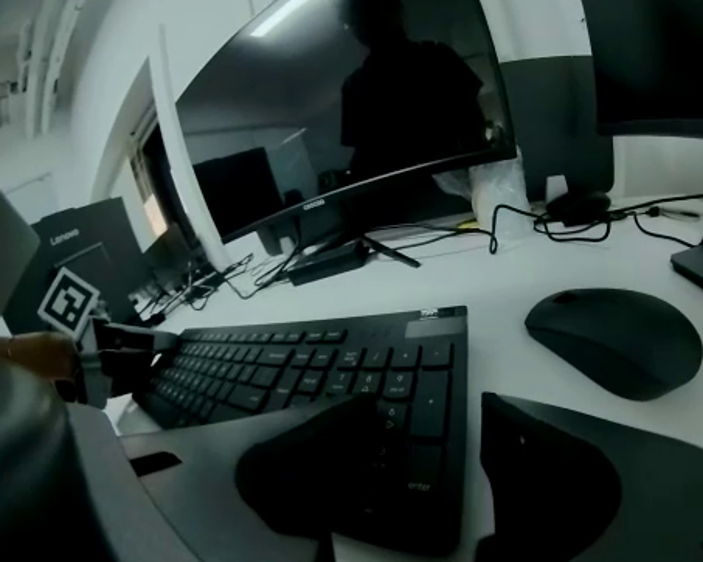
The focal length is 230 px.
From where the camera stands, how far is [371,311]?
0.247 meters

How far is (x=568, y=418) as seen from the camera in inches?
1.74

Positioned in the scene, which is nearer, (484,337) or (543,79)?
(484,337)

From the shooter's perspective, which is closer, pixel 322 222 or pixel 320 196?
pixel 320 196

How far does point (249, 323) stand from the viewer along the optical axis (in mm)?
358

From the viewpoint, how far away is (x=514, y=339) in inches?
5.17

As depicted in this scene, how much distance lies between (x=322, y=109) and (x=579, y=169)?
1.375 ft

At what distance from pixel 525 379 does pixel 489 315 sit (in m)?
0.068

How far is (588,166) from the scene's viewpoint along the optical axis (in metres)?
0.231

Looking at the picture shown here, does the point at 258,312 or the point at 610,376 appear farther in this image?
the point at 258,312

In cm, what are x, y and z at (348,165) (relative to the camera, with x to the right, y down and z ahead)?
(-1.0, -16.8, 33.0)

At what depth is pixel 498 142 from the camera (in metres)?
0.217

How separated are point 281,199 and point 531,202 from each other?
0.444 m

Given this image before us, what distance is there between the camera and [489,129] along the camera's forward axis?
0.709 ft

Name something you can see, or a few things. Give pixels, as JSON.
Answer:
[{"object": "keyboard", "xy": [301, 360]}]

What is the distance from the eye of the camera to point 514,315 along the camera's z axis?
0.149m

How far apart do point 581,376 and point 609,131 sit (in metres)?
0.315

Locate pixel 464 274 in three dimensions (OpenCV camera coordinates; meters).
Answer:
(0.121, -0.008, 0.232)
